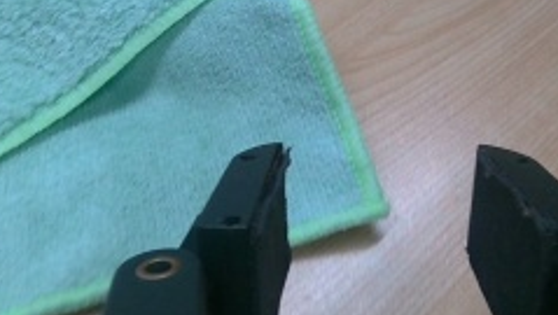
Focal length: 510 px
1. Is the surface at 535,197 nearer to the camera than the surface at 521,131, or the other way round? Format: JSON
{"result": "surface at 535,197"}
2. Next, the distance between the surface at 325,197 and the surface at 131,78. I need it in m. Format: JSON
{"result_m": 0.086}
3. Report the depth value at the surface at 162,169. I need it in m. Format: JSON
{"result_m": 0.178}
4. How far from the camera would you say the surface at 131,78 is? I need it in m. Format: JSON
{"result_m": 0.196}
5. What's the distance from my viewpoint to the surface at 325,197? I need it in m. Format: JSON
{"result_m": 0.162}
